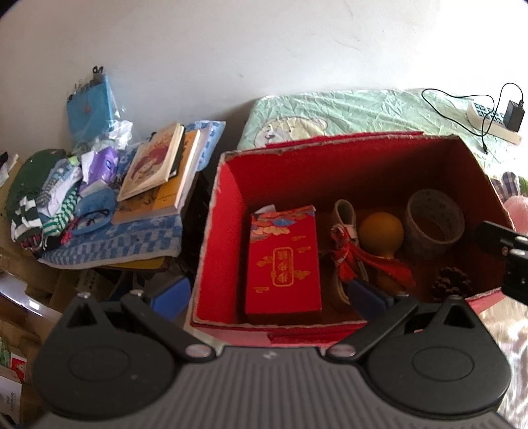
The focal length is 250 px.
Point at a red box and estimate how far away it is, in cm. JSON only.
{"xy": [283, 286], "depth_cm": 25.7}
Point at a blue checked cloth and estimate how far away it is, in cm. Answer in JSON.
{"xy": [147, 239], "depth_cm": 41.9}
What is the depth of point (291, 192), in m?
0.318
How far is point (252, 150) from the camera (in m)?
0.270
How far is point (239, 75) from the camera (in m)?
0.573
